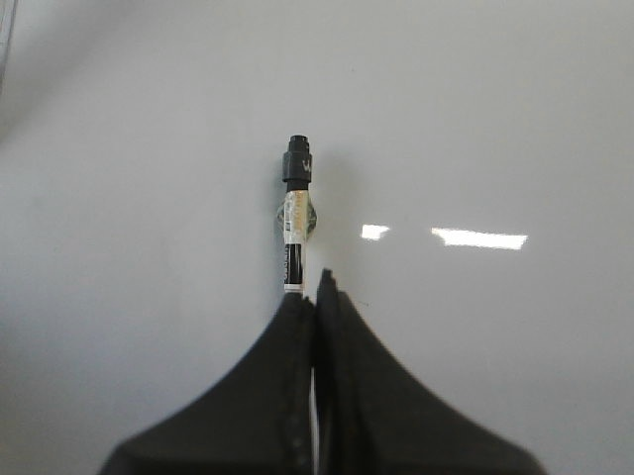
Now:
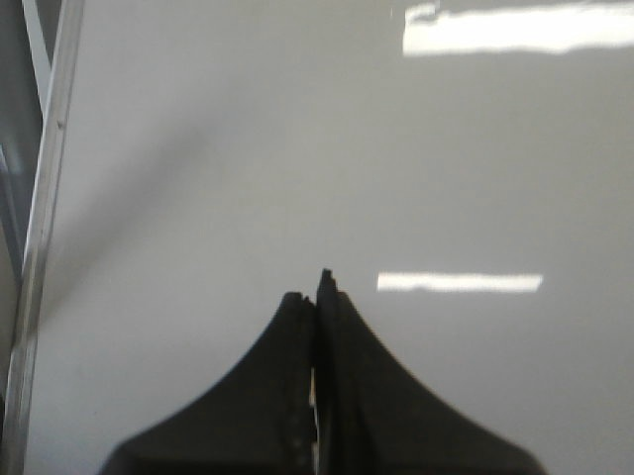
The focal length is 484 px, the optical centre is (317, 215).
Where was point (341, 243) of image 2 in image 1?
[341, 77]
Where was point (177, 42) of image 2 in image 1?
out of view
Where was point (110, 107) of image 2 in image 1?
out of view
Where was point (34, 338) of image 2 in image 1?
out of view
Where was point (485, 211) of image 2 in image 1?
[506, 49]
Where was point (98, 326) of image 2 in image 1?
[62, 149]
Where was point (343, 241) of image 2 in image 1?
[344, 75]
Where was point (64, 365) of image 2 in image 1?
[22, 190]
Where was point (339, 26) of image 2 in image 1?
out of view
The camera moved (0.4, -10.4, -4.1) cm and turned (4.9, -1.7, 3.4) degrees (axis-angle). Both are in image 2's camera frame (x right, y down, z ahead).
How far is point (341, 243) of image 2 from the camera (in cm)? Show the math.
Same point in image 1: (341, 77)
Lens distortion: small
Without the rotation = (341, 77) rotated by (-4.9, 1.7, -3.4) degrees = (348, 119)
Parallax in y = 119 − 243 = -124 px
Pixels from centre = 119 − 215 = -96 px
Depth = (focal length × move down − pixels from centre × move ahead) ÷ parallax = (484 × (-10.4) − (-96) × (-4.1)) ÷ (-124) = (-5033.6 − 393.6) ÷ (-124) = -5427.2 ÷ (-124) = 43.8 cm
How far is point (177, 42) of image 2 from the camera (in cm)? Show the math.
Same point in image 1: out of view, so can't triangulate
Estimated depth ≈ 48.8 cm
